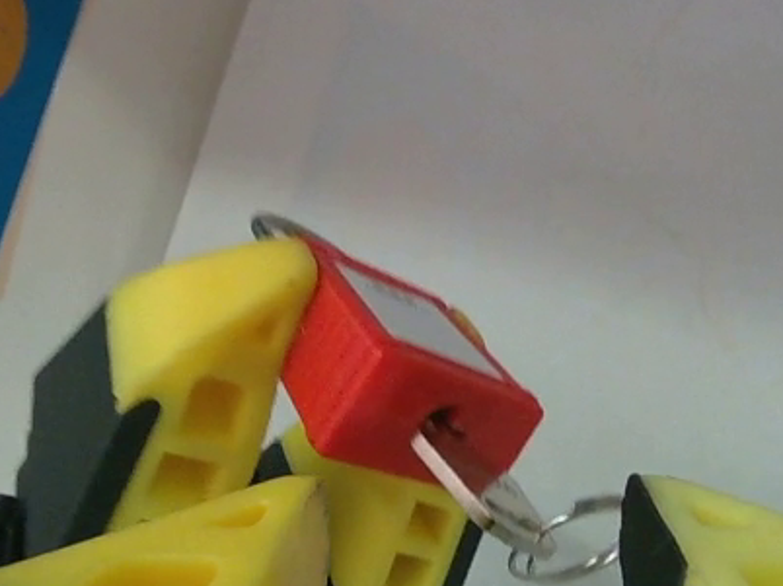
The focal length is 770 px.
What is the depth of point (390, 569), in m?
0.150
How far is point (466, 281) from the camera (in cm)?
34.4
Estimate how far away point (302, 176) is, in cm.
51.6
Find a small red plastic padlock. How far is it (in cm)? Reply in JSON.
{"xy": [382, 363], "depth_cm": 11.3}
